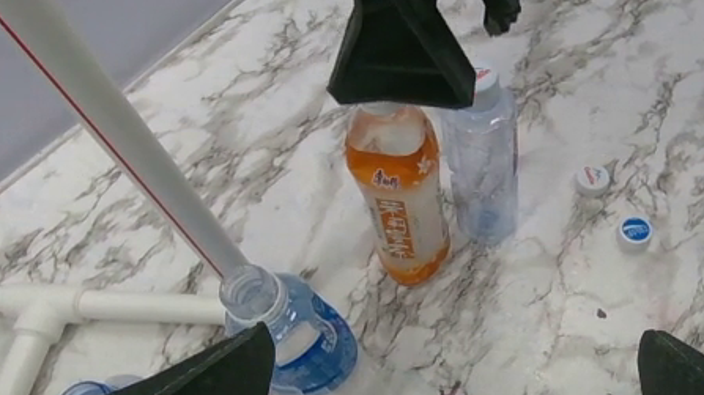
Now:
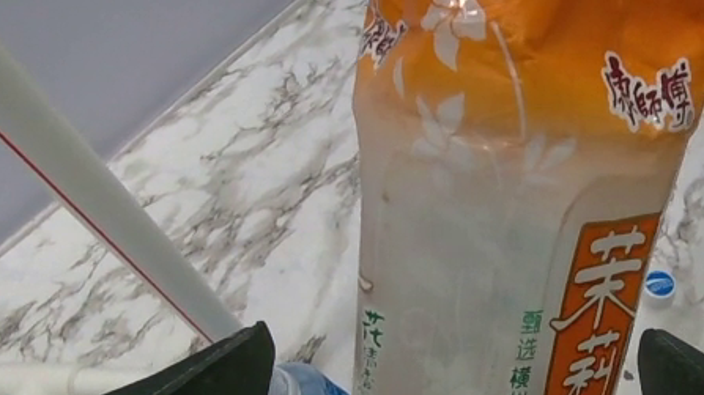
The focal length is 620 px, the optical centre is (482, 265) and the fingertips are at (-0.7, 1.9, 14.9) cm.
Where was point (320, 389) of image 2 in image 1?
[309, 301]
